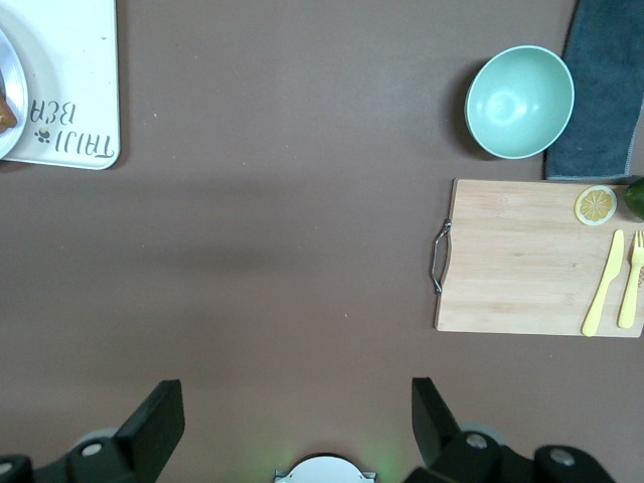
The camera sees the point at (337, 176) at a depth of 0.552 m.
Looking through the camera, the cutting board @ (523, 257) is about 0.579 m away.
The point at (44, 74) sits 0.510 m from the camera.
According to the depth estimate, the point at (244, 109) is 0.526 m from the camera.
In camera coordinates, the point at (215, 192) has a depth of 0.556 m.
